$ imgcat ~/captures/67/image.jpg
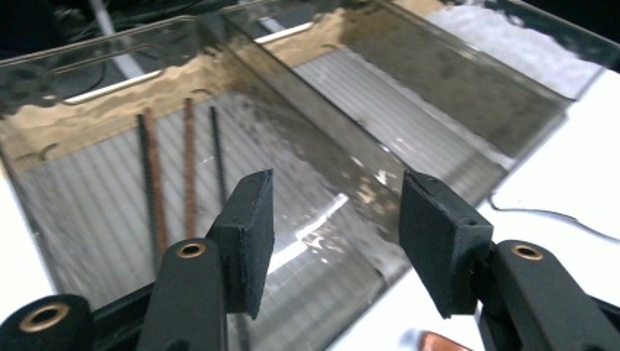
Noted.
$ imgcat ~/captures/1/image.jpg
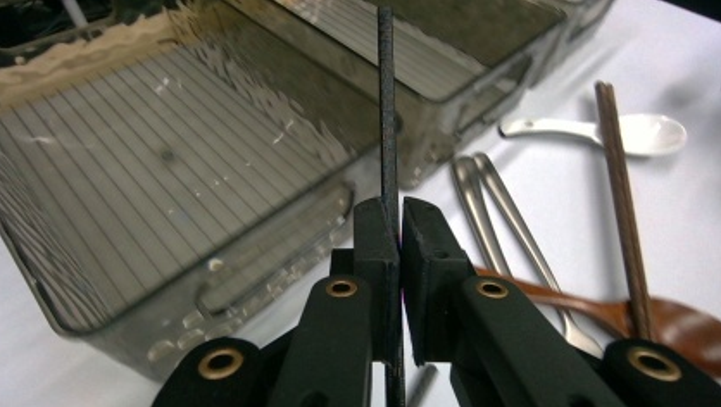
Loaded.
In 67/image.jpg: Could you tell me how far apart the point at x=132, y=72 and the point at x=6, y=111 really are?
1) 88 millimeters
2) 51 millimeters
1
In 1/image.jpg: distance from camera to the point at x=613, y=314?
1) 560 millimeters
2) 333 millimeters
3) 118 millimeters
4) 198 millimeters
4
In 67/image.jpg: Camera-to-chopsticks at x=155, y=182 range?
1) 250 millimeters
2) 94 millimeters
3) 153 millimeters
1
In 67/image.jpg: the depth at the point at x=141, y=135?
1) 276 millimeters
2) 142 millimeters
1
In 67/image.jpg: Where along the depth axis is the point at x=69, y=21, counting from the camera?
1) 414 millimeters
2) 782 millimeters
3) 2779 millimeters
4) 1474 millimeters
4
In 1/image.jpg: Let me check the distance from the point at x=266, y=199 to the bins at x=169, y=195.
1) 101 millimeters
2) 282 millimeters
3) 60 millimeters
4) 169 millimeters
3
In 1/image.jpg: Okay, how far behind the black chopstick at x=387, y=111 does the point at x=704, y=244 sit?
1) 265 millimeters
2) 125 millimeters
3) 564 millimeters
2
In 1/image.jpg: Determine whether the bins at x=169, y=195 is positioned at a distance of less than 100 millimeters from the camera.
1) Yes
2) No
2
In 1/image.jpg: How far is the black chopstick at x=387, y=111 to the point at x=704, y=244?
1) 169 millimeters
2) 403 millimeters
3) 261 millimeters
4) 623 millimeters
3
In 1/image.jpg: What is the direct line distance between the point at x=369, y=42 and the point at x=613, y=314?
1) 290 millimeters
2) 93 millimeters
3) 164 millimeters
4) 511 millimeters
1
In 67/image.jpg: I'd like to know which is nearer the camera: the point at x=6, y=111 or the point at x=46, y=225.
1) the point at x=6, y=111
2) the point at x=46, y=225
2
